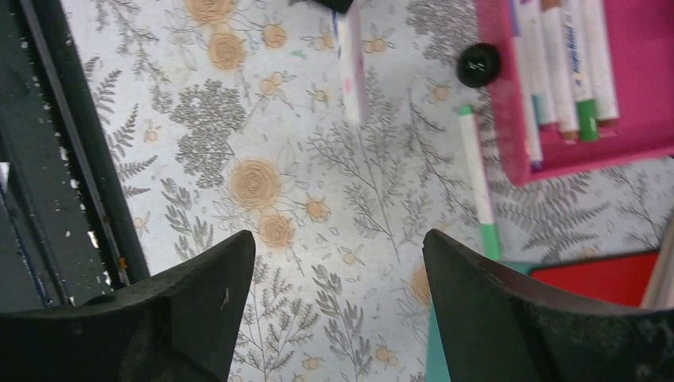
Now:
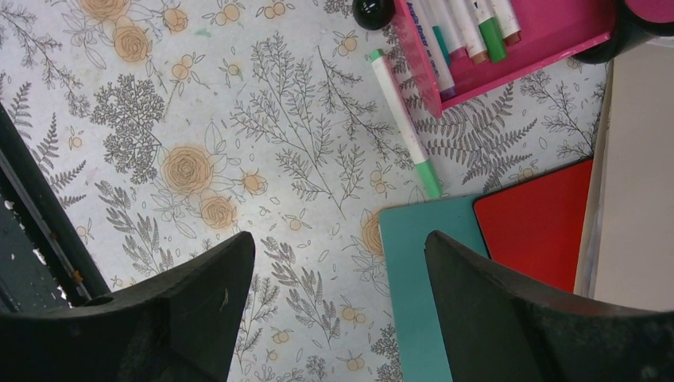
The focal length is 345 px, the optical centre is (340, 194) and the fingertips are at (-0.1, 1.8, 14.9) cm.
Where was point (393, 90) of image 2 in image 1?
[475, 147]
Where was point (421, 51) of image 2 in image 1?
[514, 116]
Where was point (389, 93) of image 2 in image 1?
[470, 149]
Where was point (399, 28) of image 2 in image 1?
[493, 87]
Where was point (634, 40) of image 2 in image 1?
out of view
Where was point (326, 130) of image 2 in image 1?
[399, 172]
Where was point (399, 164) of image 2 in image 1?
[464, 219]
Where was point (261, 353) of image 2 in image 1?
[288, 375]
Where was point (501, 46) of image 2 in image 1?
[595, 128]
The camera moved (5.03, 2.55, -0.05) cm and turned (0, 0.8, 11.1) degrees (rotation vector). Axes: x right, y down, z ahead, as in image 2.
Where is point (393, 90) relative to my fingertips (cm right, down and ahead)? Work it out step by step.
In image 1: (475, 147)
Lens distortion: small
Corrected for the turn = (475, 147) rotated by (0, -0.8, -11.1) degrees = (458, 123)
Disparity in x = 458 - 393 = 65 px
Pixels from centre = 458 - 340 = 118 px
Depth = (focal length * move right - pixels from centre * move ahead) / disparity = (345 * 5.03 - 118 * (-0.05)) / 65 = (1735.35 - (-5.9)) / 65 = 1741.25 / 65 = 26.8 cm
Right of the camera = (x - centre x) * depth / focal length = (393 - 340) * 26.8 / 345 = 4.1 cm
Down from the camera = (y - centre y) * depth / focal length = (90 - 194) * 26.8 / 345 = -8.1 cm
From the fingertips = (right, down, depth) - fingertips = (4.1, -8.1, 26.8) - (-0.1, 1.8, 14.9) = (4.2, -9.9, 11.9) cm
If I closed now, would that point be between the fingertips? no
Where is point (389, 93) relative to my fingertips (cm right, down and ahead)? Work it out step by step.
In image 1: (470, 149)
Lens distortion: small
Corrected for the turn = (470, 149) rotated by (0, -0.8, -11.1) degrees = (454, 126)
Disparity in x = 454 - 389 = 65 px
Pixels from centre = 454 - 340 = 114 px
Depth = (focal length * move right - pixels from centre * move ahead) / disparity = (345 * 5.03 - 114 * (-0.05)) / 65 = (1735.35 - (-5.7)) / 65 = 1741.05 / 65 = 26.8 cm
Right of the camera = (x - centre x) * depth / focal length = (389 - 340) * 26.8 / 345 = 3.8 cm
Down from the camera = (y - centre y) * depth / focal length = (93 - 194) * 26.8 / 345 = -7.8 cm
From the fingertips = (right, down, depth) - fingertips = (3.8, -7.8, 26.8) - (-0.1, 1.8, 14.9) = (3.9, -9.6, 11.9) cm
If I closed now, would that point be between the fingertips? no
